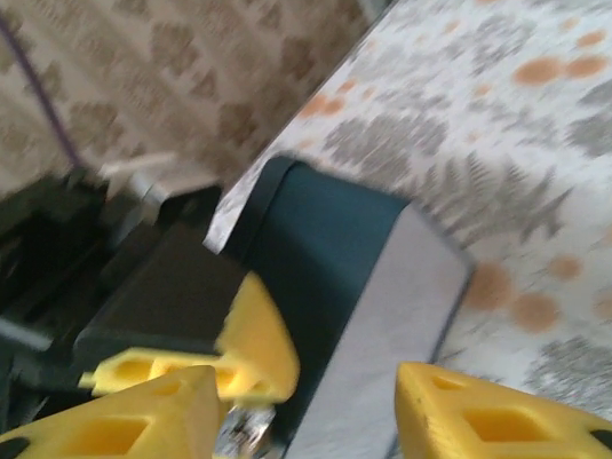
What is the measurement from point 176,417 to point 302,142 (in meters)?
0.522

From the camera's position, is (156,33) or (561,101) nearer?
(561,101)

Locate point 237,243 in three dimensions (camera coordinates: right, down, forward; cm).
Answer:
(-3.3, 0.6, 21.2)

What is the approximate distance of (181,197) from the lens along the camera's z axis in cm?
19.9

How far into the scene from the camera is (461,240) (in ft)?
1.221

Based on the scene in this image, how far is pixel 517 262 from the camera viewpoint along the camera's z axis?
337 millimetres

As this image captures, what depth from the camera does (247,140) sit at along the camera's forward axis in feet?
2.221

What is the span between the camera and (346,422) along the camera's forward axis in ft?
0.673

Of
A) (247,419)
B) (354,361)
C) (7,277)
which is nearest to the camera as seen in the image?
(7,277)

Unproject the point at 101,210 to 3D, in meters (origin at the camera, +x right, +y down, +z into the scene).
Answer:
(-0.071, -0.007, 0.153)

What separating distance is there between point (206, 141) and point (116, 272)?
20.70 inches

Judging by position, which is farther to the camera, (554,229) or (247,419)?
(554,229)

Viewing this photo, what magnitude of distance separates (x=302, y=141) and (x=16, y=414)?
1.564ft

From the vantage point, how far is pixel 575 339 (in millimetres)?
288

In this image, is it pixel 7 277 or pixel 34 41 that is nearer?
pixel 7 277

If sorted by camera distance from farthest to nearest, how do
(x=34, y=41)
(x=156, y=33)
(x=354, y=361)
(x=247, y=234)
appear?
(x=156, y=33), (x=34, y=41), (x=247, y=234), (x=354, y=361)

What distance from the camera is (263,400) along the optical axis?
5.64 inches

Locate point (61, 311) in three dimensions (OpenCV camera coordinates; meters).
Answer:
(-0.067, 0.022, 0.121)

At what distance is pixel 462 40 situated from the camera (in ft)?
1.717

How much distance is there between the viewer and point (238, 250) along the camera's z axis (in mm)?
210

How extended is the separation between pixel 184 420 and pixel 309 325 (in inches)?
4.40

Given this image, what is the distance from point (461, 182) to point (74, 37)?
0.451 m

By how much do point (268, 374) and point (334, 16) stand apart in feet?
2.231
